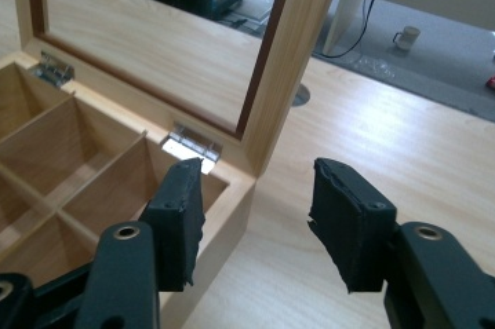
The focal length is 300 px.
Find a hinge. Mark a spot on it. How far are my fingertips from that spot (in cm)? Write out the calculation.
Where the fingertips would meet: pixel (257, 181), depth ≈ 11.2 cm
Hinge: pixel (53, 70), depth ≈ 23.4 cm
Forward = object depth - fingertip depth = 23.4 - 11.2 = 12.2 cm
Right of the fingertips ≈ -15.1 cm
Down from the fingertips ≈ -8.0 cm
Distance = sqrt(forward^2 + right^2 + down^2) = sqrt(12.2^2 + (-15.1)^2 + (-8.0)^2) = 21.0 cm
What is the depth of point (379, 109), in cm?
34.0
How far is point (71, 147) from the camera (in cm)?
24.0
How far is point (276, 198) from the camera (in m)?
0.260
